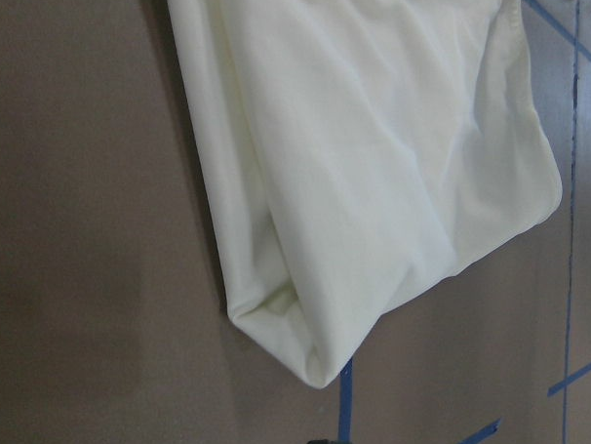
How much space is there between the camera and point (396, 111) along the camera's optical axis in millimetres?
285

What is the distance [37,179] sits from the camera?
6.09 inches

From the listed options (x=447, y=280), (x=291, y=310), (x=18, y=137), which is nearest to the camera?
(x=18, y=137)

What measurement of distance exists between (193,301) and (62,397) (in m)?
0.06

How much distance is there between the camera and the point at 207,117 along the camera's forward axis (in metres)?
0.20

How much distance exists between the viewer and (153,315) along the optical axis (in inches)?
7.22

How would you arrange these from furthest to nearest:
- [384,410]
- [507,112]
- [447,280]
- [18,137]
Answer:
[507,112], [447,280], [384,410], [18,137]

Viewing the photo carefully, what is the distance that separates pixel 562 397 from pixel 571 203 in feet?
0.73

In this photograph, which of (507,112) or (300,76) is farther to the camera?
(507,112)

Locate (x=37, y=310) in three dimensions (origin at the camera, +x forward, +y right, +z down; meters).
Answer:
(0.155, -0.088, 0.030)

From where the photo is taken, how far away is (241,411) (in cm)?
21.2

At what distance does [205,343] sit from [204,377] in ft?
0.05

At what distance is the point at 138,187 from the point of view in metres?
0.18

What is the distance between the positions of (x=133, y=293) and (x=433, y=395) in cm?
24.6

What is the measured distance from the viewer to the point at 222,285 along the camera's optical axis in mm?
204

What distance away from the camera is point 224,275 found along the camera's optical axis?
0.20 m

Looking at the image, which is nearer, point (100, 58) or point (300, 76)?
point (100, 58)

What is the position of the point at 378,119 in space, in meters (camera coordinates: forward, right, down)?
(0.265, 0.049, -0.060)

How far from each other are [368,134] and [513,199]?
0.20 m

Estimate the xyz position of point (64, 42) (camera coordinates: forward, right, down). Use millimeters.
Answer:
(160, -81, -63)

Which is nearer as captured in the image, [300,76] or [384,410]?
[300,76]

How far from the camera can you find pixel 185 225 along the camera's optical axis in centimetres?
19.2

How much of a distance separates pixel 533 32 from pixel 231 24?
365mm
